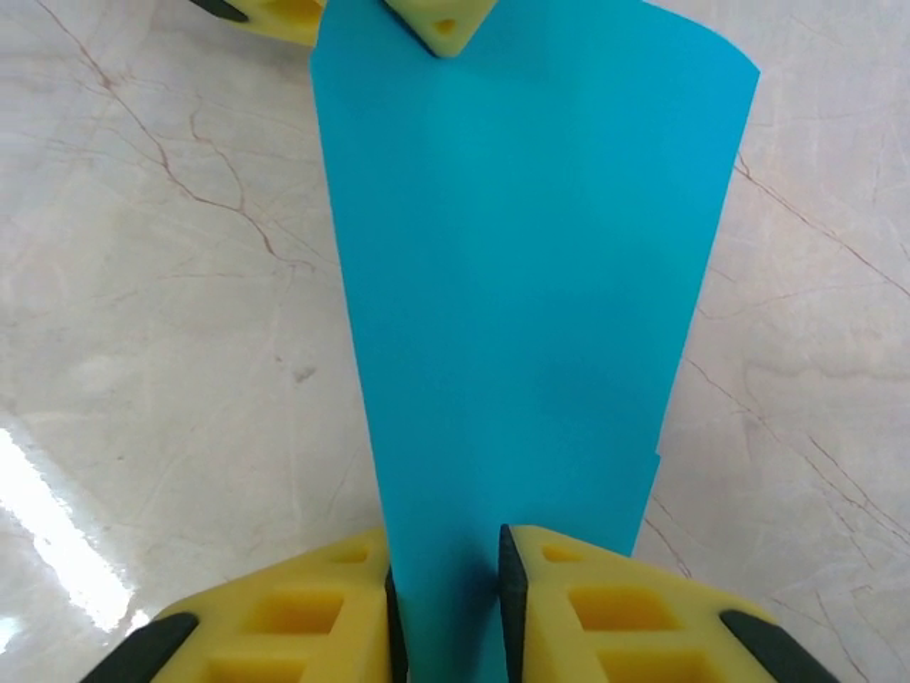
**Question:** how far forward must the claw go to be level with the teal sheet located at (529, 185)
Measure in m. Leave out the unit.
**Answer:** 0.054

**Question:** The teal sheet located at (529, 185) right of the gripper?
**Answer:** yes

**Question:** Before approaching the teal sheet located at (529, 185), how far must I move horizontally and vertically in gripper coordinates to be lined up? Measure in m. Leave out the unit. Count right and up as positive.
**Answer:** [0.016, 0.050]

